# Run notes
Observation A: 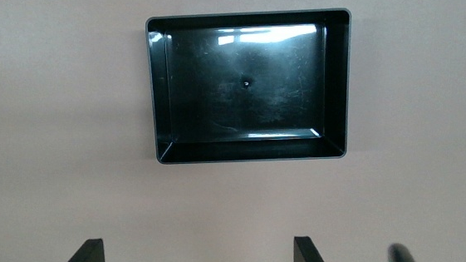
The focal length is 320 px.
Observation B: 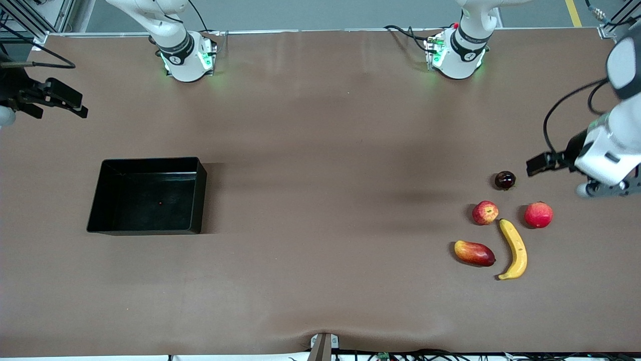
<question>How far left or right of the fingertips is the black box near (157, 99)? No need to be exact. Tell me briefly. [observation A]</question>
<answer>Just about 98 millimetres left.</answer>
